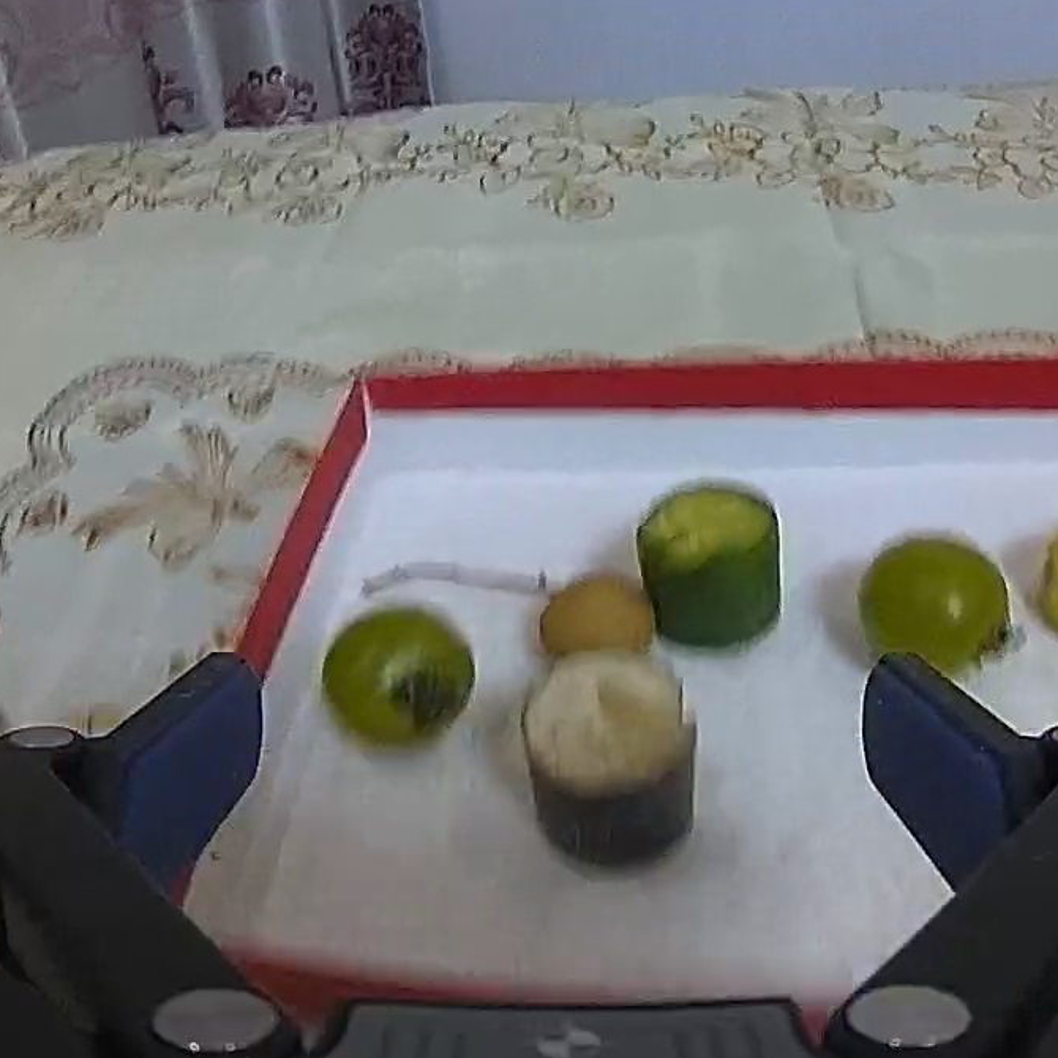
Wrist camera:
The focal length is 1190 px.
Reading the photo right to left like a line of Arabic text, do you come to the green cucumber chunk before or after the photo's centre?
Before
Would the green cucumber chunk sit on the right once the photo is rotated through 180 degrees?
No
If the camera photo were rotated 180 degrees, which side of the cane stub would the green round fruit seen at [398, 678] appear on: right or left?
Right
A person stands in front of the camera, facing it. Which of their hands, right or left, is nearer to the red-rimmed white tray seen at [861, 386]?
Left
